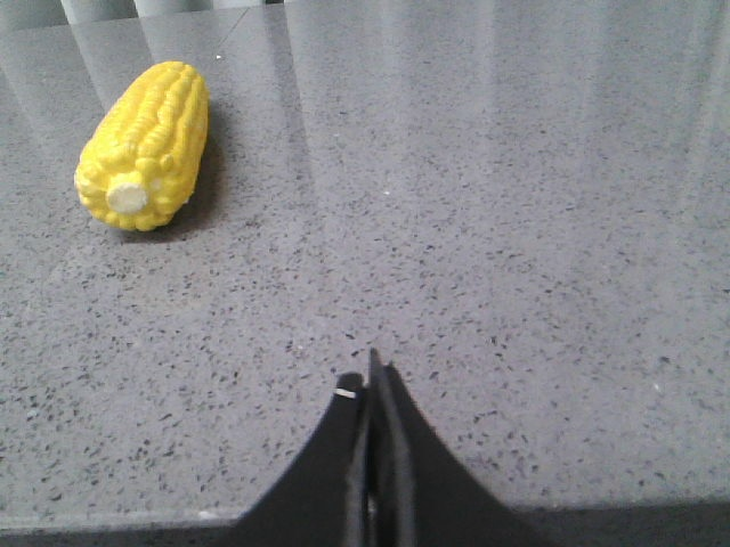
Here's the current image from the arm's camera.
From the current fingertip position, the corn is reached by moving 9.8 cm to the left, 2.3 cm up and 13.9 cm forward.
